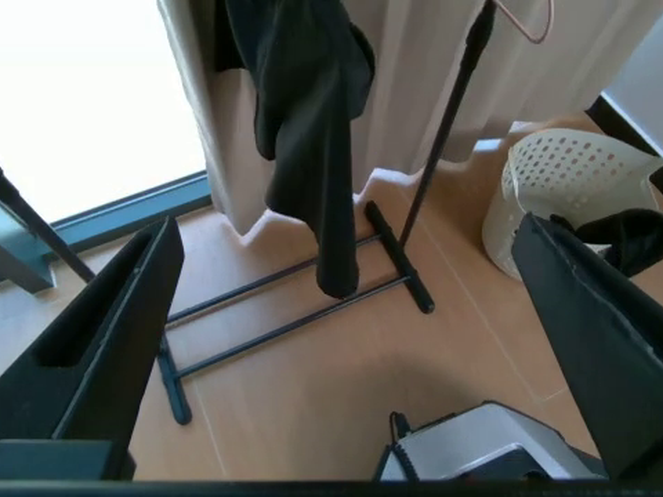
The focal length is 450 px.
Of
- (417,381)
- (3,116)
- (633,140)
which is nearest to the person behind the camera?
(3,116)

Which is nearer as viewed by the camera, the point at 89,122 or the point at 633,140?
the point at 89,122

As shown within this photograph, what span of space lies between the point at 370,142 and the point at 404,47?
305 mm

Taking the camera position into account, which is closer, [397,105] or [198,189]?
[397,105]

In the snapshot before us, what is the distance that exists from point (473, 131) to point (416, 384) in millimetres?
738

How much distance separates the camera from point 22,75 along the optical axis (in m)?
0.956

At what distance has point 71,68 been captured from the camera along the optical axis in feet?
3.209

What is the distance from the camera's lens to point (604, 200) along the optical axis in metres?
1.357

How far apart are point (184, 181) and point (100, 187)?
257mm

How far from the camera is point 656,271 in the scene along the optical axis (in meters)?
1.474

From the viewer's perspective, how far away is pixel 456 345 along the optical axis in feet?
4.332

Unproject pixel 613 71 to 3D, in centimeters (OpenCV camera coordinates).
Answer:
(84.1, -53.0, 135.0)

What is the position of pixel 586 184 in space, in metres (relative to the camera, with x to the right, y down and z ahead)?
(0.768, -0.194, 1.368)

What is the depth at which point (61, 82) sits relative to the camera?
1.001 metres

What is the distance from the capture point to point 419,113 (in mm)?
1160

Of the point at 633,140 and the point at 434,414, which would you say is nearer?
the point at 434,414

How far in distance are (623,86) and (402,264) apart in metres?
1.073

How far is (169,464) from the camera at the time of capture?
113.7 cm

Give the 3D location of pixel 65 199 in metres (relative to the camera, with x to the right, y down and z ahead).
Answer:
(-0.812, -0.150, 1.331)

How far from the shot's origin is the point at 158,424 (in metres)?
1.181

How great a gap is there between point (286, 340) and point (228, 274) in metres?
0.279

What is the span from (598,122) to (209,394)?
67.14 inches

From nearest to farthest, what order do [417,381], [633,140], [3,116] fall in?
[3,116]
[417,381]
[633,140]
